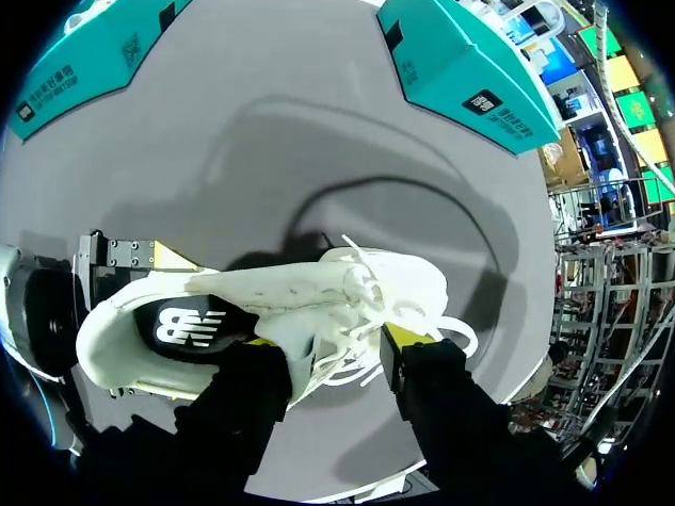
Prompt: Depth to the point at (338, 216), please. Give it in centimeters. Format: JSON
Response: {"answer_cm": 22.3}

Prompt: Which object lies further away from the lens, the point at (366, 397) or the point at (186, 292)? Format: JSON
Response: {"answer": "point at (366, 397)"}

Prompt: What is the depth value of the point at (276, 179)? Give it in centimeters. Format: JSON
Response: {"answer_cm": 20.3}

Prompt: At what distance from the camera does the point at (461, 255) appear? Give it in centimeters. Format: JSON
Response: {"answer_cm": 28.4}

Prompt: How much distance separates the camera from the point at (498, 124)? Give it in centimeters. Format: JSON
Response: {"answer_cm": 28.1}

